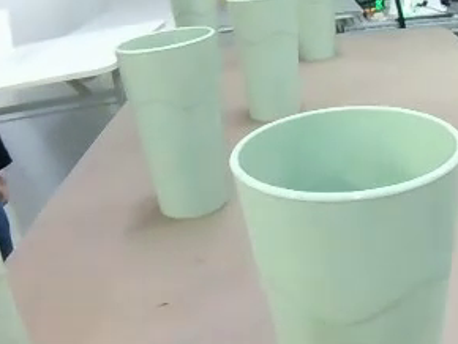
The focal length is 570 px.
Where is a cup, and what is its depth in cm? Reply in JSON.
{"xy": [334, 287], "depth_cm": 19.4}
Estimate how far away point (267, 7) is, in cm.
65.5
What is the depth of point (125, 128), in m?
0.760
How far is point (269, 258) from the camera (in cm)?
20.2
